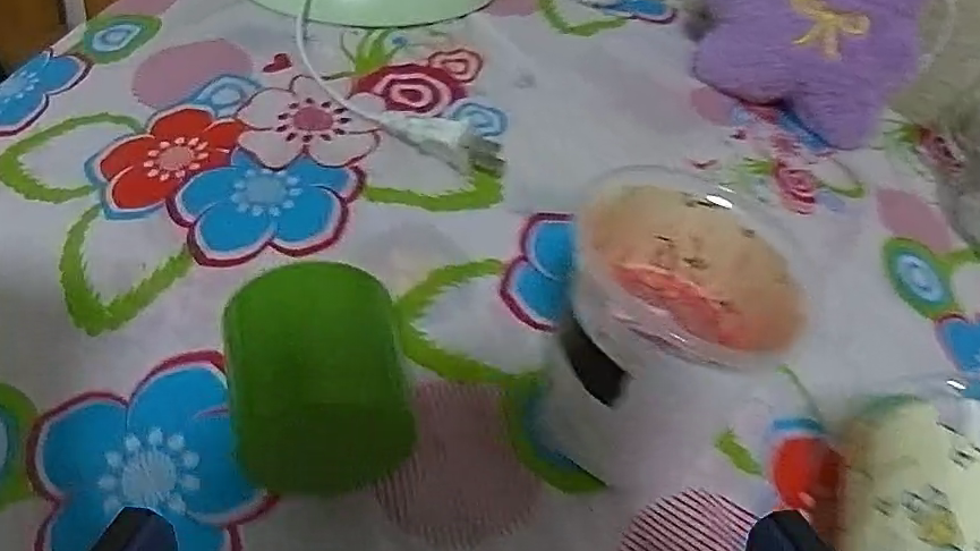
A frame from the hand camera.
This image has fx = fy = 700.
Question: What's the span of the green cup @ (x=323, y=417) along its longest direction? Tell me briefly.
Answer: My estimate is 6.6 cm.

Question: How wide must the gripper open to fit around the green cup @ (x=323, y=417)? Tell me briefly.
Answer: 4.6 cm or so.

